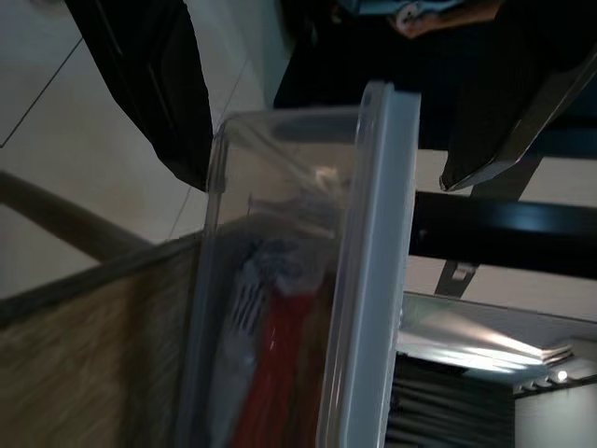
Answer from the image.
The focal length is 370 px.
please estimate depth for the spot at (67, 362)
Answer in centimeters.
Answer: Around 9.1 centimeters.
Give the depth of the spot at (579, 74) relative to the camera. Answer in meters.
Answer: Around 0.065 meters.
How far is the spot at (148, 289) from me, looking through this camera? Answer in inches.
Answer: Around 4.4 inches.
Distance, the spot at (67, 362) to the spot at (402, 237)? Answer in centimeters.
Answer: Around 9.2 centimeters.
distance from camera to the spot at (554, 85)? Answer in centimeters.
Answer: Around 6.7 centimeters.
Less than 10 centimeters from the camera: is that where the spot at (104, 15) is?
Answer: Yes.
